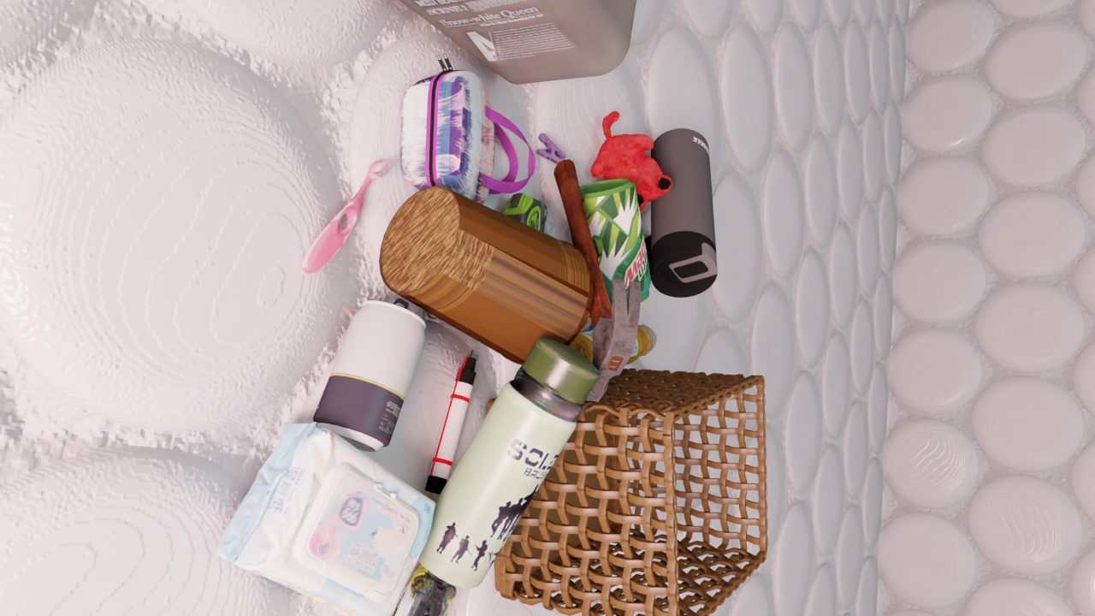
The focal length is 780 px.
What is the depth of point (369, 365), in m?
0.62
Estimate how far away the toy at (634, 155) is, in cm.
101.8
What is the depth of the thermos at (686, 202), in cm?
104.5
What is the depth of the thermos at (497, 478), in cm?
72.1
